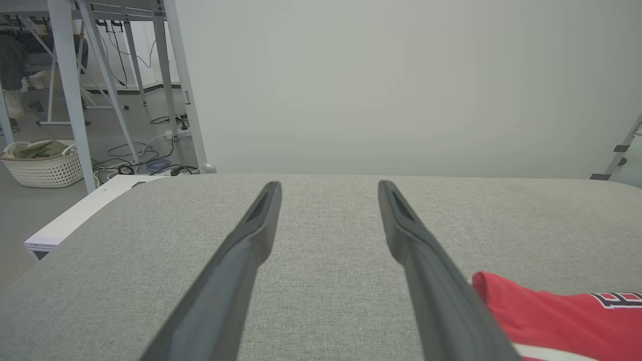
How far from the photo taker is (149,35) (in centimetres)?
222.2

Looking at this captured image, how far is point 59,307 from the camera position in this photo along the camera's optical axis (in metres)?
0.225

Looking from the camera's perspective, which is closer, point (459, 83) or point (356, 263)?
point (356, 263)

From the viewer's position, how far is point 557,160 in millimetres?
664

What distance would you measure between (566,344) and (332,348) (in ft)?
0.609

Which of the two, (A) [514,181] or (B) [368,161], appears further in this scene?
(B) [368,161]

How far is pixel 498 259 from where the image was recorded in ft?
0.914

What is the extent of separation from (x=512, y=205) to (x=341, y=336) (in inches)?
13.77

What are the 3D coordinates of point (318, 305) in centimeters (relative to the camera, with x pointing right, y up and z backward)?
(-0.1, -12.7, -23.0)

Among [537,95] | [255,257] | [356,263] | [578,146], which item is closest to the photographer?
[255,257]

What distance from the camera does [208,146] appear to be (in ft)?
2.351

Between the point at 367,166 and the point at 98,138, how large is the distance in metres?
1.838

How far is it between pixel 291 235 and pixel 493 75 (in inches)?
23.88

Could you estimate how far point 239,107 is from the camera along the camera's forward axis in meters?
0.651

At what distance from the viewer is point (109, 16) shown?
1.236m

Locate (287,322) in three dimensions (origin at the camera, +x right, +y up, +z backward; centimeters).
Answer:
(-2.9, -13.5, -21.8)

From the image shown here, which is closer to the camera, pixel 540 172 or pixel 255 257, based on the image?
pixel 255 257

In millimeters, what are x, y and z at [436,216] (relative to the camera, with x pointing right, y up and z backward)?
(167, -64, -348)

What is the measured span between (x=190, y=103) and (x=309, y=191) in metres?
0.468

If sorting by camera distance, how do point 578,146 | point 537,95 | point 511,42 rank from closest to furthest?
point 511,42
point 537,95
point 578,146

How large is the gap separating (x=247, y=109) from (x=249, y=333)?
55.7 centimetres

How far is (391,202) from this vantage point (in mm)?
91

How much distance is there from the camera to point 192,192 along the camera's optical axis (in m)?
0.403
